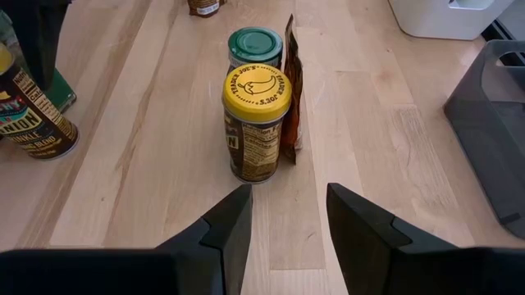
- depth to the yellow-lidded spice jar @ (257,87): 18 centimeters
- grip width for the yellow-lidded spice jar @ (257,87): 4 centimeters
